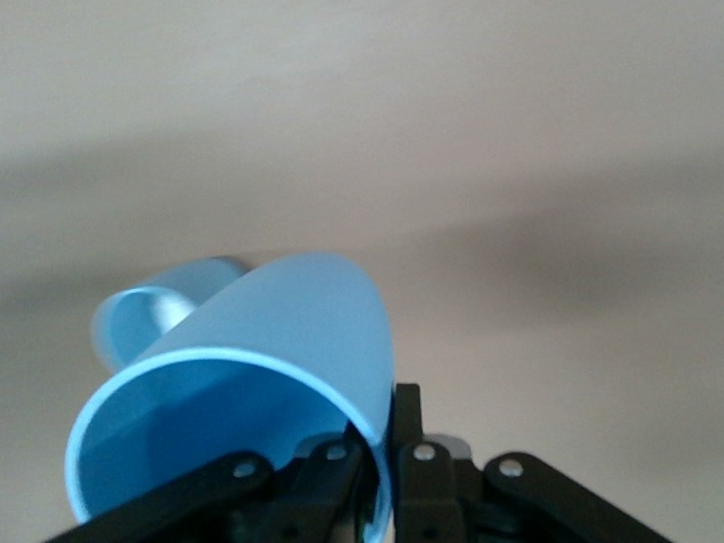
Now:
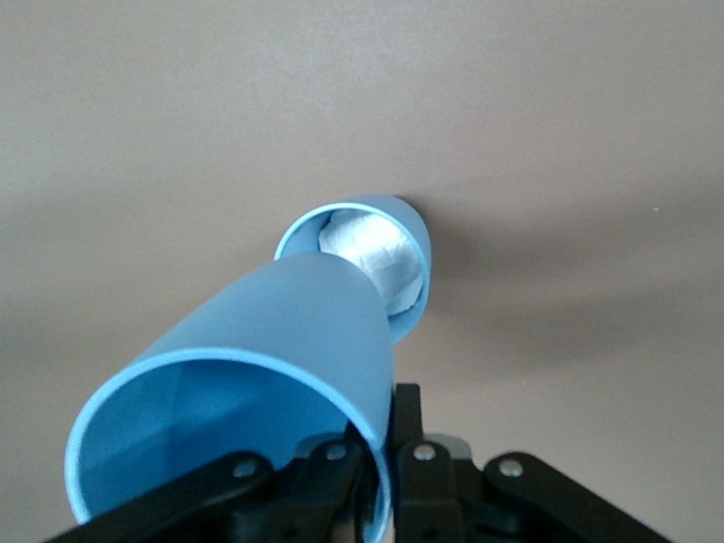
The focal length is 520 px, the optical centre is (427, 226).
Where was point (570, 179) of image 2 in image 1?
[352, 260]
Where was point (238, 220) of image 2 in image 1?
[98, 267]
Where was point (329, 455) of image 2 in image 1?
on the gripper
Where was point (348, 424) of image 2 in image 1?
on the gripper
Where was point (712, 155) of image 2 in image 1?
[456, 252]
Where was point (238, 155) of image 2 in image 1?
[97, 219]
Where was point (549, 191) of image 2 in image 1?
hidden
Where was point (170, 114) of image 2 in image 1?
[41, 182]
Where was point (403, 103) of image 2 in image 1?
[226, 193]
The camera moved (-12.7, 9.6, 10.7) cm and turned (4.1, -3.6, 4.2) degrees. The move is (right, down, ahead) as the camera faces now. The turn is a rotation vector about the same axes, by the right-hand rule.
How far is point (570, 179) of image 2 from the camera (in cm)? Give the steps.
Match in image 1: (352, 260)
Lens distortion: small
With the camera's turn undone = (352, 260) rotated by (-4.1, 3.6, -4.2) degrees = (389, 301)
Disparity in x = 389 - 570 = -181 px
Pixels from centre = 389 - 427 = -38 px
Depth = (focal length · move right - pixels from centre · move ahead) / disparity = (520 · (-12.7) - (-38) · 10.7) / (-181) = (-6604 - (-406.6)) / (-181) = -6197.4 / (-181) = 34.2 cm
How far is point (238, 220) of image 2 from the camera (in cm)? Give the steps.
Match in image 1: (98, 267)
Lens distortion: small
With the camera's turn undone = (98, 267) rotated by (-4.1, 3.6, -4.2) degrees = (144, 325)
Disparity in y = 325 - 220 = 105 px
Pixels from centre = 325 - 226 = 99 px
Depth = (focal length · move down - pixels from centre · move ahead) / disparity = (520 · 9.6 - 99 · 10.7) / 105 = (4992 - 1059.3) / 105 = 3932.7 / 105 = 37.5 cm
